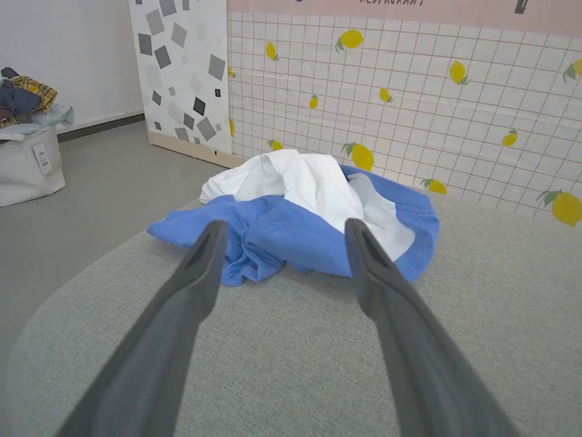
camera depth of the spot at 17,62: 126.5 cm
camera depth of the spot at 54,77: 142.0 cm
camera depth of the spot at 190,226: 33.0 cm
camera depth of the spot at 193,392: 22.4 cm
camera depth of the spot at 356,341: 26.1 cm
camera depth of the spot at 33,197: 112.1 cm
